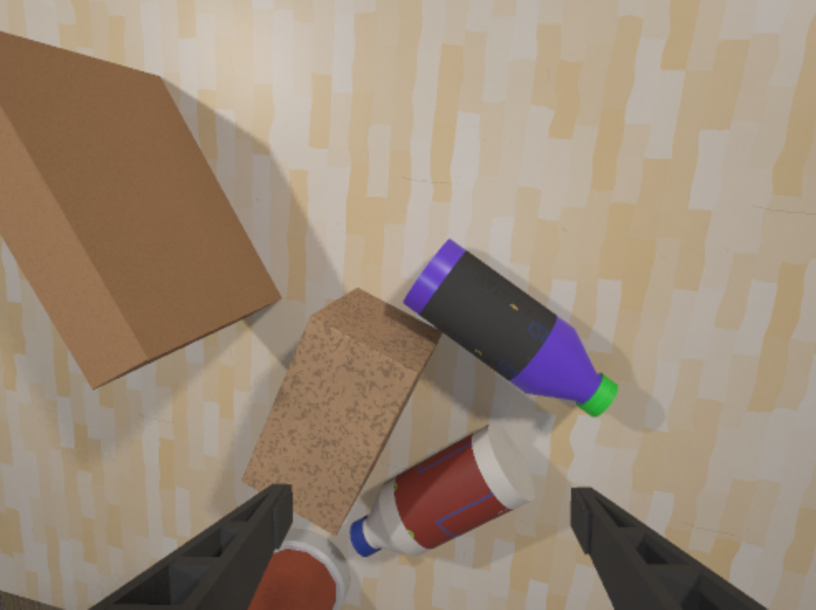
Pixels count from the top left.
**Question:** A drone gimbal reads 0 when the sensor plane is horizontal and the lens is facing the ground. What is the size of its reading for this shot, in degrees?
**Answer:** about 19°

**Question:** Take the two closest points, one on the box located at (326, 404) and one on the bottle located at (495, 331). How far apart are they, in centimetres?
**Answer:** about 1.1 cm

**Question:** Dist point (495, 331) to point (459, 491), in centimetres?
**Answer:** about 12.5 cm

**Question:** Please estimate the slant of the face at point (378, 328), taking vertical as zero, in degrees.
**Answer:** about 0°

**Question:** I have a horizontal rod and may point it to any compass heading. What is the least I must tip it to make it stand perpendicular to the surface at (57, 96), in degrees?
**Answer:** about 0°

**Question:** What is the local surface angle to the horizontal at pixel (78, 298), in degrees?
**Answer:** about 0°

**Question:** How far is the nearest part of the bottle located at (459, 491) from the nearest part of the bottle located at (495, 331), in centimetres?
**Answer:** about 4.1 cm

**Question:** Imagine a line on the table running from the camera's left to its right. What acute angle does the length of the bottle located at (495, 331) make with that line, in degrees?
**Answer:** about 34°

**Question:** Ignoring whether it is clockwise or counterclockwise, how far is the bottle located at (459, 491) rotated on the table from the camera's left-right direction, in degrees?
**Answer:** about 36°

